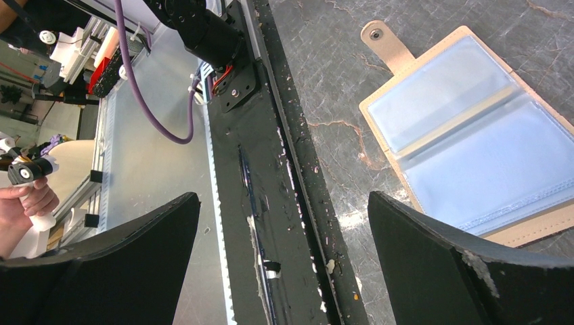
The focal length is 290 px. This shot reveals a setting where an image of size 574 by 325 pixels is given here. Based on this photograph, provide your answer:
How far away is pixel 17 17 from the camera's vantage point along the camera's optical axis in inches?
41.53

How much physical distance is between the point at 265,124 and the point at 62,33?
1220 mm

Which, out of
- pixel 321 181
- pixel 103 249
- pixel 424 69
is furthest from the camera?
pixel 321 181

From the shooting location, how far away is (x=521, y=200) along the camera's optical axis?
17.7cm

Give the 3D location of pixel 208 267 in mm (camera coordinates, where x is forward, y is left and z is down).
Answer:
(357, 94, 128)

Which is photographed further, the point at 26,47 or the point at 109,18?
the point at 26,47

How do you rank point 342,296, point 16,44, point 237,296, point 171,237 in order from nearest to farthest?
point 171,237
point 342,296
point 237,296
point 16,44

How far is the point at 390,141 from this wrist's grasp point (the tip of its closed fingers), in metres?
0.13

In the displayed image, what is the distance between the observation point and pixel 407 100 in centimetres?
24.2

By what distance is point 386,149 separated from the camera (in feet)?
0.80

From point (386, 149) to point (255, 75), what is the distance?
0.21m

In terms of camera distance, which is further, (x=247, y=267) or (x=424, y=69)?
(x=247, y=267)

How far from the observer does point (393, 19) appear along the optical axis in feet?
0.92

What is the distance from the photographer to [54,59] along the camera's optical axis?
3.680 ft

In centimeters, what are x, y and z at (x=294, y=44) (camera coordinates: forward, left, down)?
(36.3, -1.1, -14.9)

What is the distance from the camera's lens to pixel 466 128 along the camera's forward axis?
0.681 feet

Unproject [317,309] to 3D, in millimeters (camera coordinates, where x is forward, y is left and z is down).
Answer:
(255, -28, 127)

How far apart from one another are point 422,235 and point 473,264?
24 millimetres

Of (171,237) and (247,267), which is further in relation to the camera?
(247,267)

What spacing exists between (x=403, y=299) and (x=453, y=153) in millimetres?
141

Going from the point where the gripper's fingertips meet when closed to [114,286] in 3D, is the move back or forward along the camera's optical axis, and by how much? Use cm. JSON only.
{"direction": "back", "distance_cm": 7.3}

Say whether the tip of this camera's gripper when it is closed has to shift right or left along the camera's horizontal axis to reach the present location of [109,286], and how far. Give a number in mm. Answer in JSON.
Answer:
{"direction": "left", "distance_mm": 44}

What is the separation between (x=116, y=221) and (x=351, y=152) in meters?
0.50

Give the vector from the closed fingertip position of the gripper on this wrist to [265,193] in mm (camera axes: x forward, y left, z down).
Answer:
(179, 22, 16)

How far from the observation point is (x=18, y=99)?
5268 millimetres

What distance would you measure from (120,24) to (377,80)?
285 millimetres

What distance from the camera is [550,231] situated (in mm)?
169
